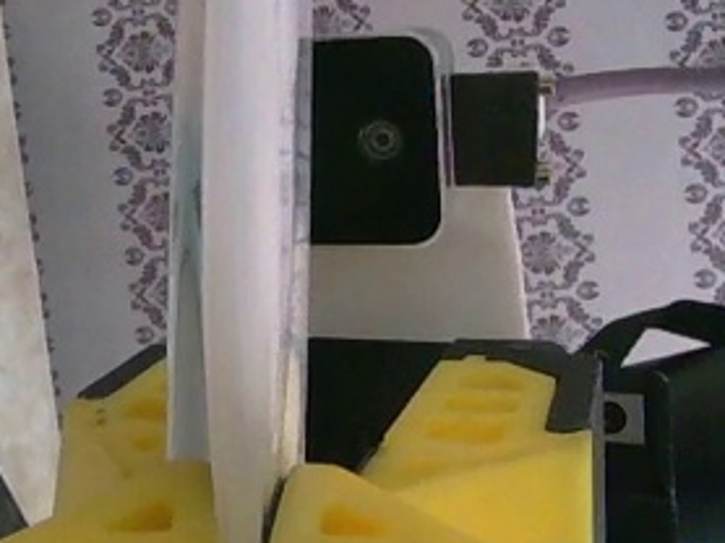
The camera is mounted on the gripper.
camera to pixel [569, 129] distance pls The camera is 28.6 inches from pixel [569, 129].
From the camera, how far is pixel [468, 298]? Roughly 8.0 inches from the viewpoint.
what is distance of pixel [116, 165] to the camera 29.2 inches or so.
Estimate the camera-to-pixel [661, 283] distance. It's 29.3 inches away.
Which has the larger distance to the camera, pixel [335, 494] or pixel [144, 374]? Pixel [144, 374] is further.
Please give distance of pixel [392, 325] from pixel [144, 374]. 2.2 inches or so.
